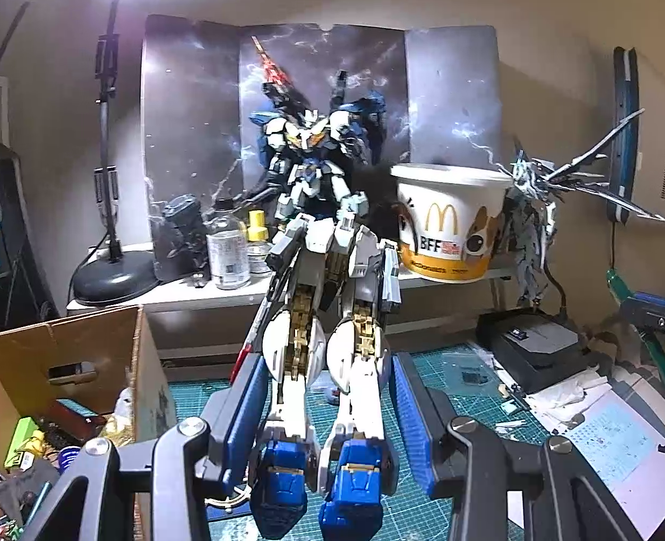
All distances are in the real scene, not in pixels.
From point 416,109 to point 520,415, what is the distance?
0.502 metres

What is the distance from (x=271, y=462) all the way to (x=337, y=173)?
0.378 meters

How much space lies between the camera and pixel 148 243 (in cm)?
49.2

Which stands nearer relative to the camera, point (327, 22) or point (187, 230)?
point (187, 230)

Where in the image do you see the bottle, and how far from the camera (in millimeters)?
(226, 251), 387 millimeters

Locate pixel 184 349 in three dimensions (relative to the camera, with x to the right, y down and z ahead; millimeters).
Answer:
(-231, 124, 475)

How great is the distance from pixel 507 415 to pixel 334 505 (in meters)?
0.401

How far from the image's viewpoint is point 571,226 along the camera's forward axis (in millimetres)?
691

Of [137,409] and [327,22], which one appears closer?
[137,409]

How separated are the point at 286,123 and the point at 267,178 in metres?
0.089

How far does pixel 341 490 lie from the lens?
70 millimetres

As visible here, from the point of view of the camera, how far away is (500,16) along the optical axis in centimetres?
47.8

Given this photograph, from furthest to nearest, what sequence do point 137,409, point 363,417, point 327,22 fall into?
point 327,22 → point 137,409 → point 363,417

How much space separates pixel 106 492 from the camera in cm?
4.7

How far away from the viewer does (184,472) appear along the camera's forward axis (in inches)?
2.26

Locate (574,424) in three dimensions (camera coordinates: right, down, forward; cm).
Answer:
(33.3, 20.8, 33.0)

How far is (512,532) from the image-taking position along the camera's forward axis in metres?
0.213

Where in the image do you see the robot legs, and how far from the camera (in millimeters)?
[326,402], 416 millimeters

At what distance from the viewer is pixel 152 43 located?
32.6 cm
